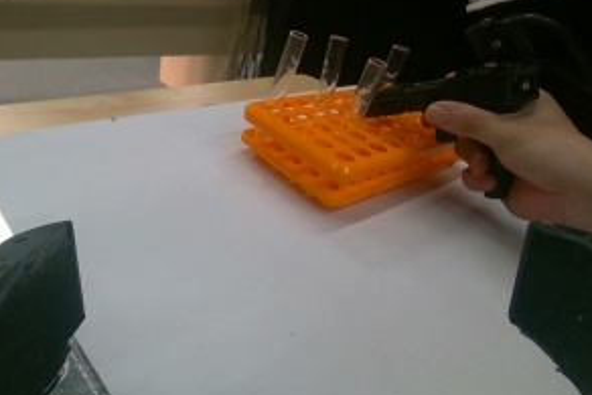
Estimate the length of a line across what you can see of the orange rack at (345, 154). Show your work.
True size ≈ 16.6 cm
Opposite edges: (260, 157), (433, 140)
Size in pixels = sqrt((433 - 260)^2 + (157 - 140)^2) = 174 px
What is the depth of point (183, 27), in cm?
168.7
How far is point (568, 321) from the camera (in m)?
0.079
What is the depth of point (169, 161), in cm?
38.4
